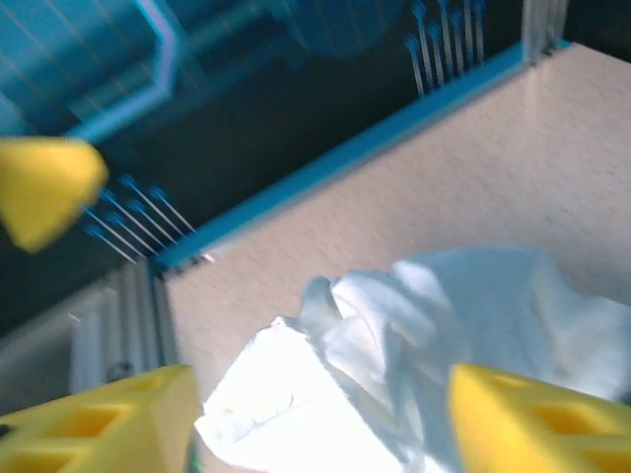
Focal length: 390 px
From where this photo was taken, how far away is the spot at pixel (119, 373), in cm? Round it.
Close to 50 cm.
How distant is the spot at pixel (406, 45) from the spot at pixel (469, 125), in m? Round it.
~0.15 m
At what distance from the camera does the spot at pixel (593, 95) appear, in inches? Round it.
It's roughly 19 in from the lens.
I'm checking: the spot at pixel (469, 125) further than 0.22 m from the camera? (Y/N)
Y.
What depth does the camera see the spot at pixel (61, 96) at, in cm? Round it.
That's 43 cm.
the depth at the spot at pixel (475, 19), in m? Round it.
Somewhere near 0.56 m.
